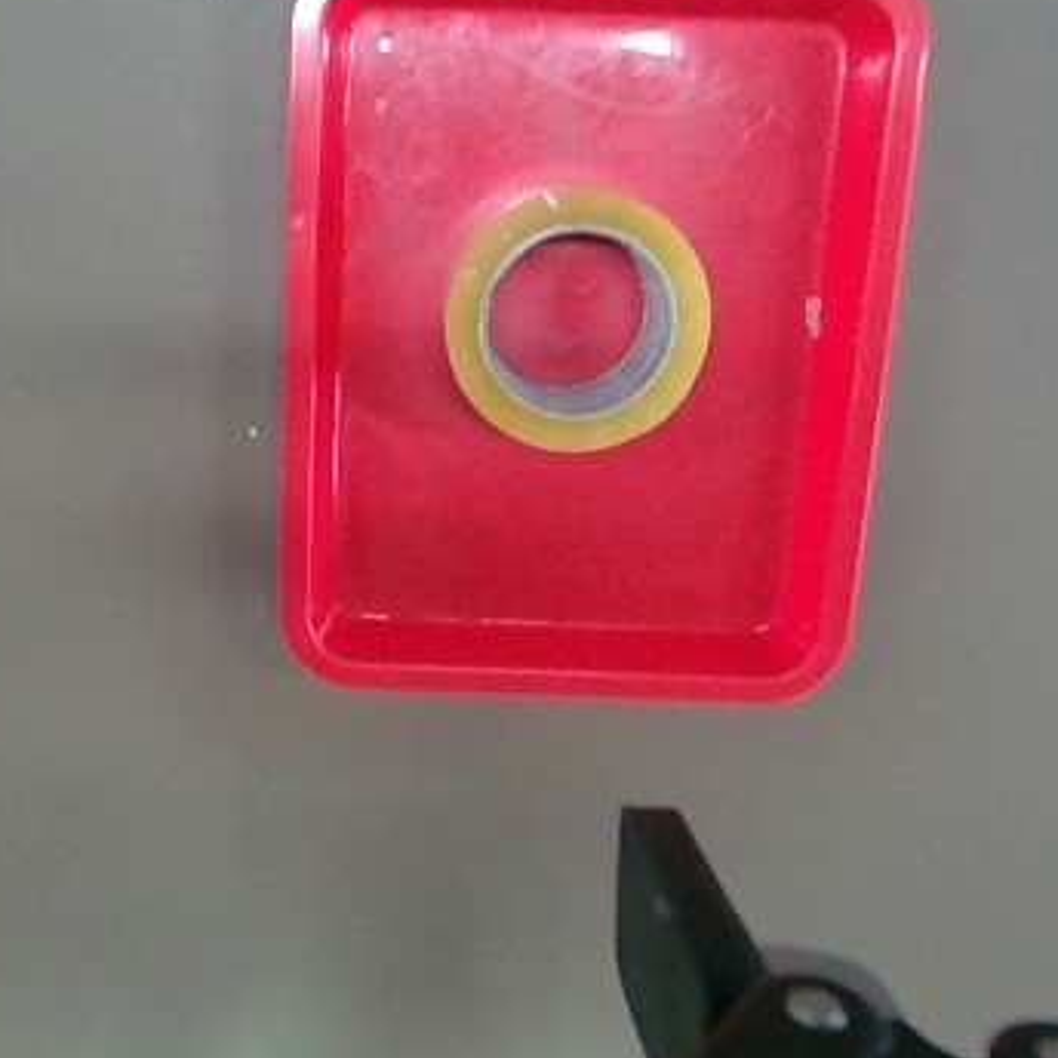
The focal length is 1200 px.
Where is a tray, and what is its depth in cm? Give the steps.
Location: (398, 552)
Endpoints: (284, 312), (890, 332)
Span in pixels = sqrt((890 - 284)^2 + (332 - 312)^2) = 606 px
True span ≈ 26.4 cm
Distance from the camera = focal length * true span / span in pixels = 1200 * 26.4 / 606 = 52.3 cm
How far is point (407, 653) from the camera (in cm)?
56.3
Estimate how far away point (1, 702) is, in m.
0.598
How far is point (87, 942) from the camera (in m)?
0.629
